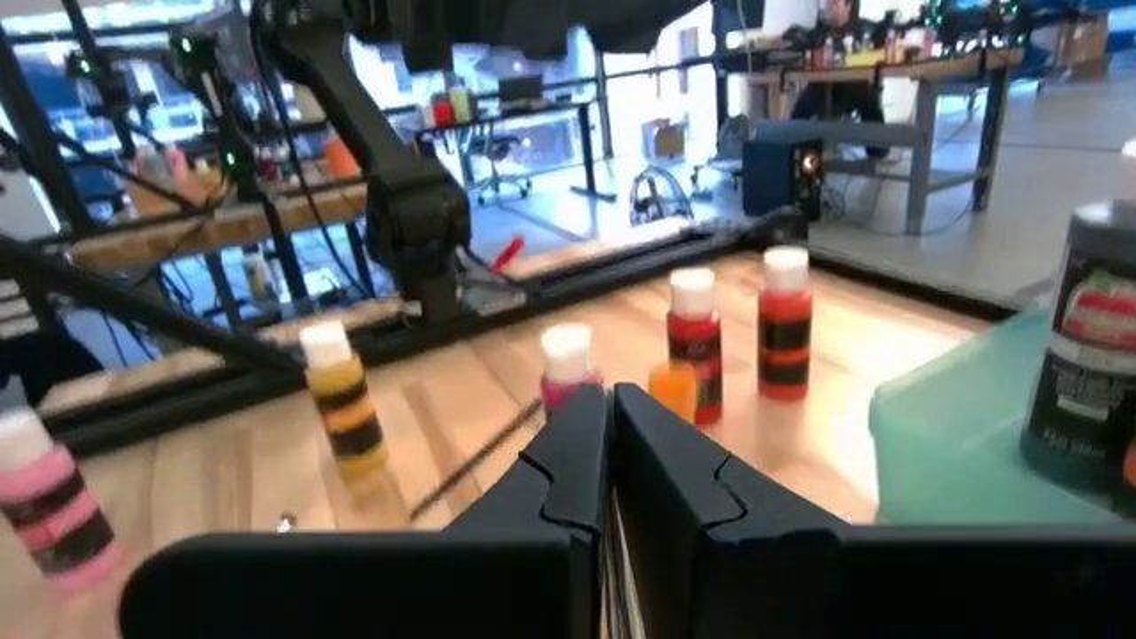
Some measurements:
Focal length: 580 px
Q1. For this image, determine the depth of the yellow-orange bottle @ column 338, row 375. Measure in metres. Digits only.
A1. 0.35

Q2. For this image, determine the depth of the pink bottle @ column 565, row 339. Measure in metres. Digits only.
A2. 0.30

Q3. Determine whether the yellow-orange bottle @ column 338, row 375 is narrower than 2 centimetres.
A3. No.

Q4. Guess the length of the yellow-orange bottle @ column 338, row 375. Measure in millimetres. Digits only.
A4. 103

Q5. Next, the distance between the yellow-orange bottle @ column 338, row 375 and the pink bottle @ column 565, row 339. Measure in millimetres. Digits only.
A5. 151

